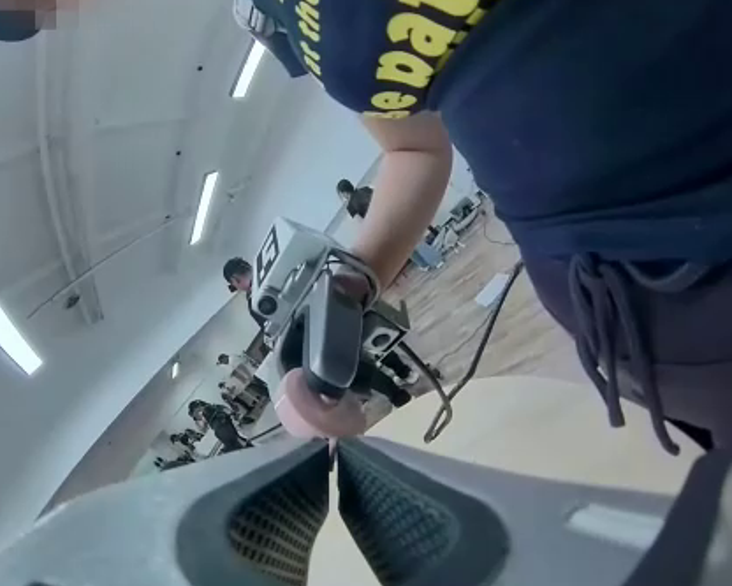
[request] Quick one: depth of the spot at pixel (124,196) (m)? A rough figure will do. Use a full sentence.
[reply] The spot at pixel (124,196) lies at roughly 2.2 metres from the camera.
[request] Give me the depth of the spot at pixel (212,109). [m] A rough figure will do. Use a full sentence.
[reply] Looking through the camera, the spot at pixel (212,109) is about 2.5 metres away.
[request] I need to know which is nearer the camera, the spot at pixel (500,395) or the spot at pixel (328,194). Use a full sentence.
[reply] From the camera's viewpoint, the closer of the spot at pixel (500,395) and the spot at pixel (328,194) is the spot at pixel (500,395).
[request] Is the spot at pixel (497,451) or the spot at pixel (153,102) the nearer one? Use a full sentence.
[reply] Of the spot at pixel (497,451) and the spot at pixel (153,102), the one in front from the camera's view is the spot at pixel (497,451).
